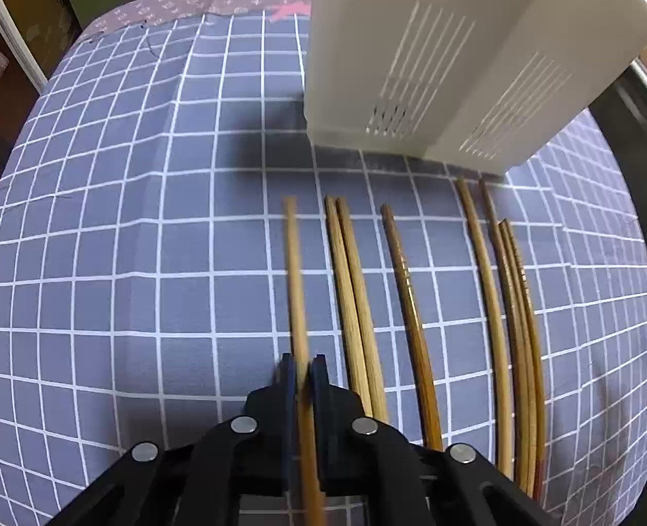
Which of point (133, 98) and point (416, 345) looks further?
point (133, 98)

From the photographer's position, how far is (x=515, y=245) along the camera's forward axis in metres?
0.165

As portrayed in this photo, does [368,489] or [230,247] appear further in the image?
[230,247]

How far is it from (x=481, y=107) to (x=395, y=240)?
0.264ft

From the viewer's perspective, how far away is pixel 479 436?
130 mm

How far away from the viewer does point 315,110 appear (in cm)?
13.7

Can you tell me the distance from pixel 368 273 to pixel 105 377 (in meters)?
0.135

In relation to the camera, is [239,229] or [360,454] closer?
[360,454]

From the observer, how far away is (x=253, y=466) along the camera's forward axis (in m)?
0.065

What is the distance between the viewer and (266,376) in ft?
0.414

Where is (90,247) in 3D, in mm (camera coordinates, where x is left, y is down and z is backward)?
(120, -10, -131)

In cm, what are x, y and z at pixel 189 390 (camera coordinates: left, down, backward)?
(5.8, 5.4, -11.9)

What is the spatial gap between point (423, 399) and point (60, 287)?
0.627 feet

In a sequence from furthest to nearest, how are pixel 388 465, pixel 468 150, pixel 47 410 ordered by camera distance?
pixel 468 150 > pixel 47 410 > pixel 388 465

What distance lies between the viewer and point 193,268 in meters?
0.136

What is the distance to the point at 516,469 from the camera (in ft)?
0.412

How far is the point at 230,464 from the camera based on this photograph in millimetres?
61

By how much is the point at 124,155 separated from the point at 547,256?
27.0cm

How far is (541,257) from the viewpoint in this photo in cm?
16.8

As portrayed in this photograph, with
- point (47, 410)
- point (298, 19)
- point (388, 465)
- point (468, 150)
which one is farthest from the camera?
point (298, 19)

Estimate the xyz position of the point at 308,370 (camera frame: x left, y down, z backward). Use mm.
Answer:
(6, 45, -127)

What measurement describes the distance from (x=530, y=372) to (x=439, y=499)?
0.119 m

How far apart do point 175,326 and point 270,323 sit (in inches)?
1.70
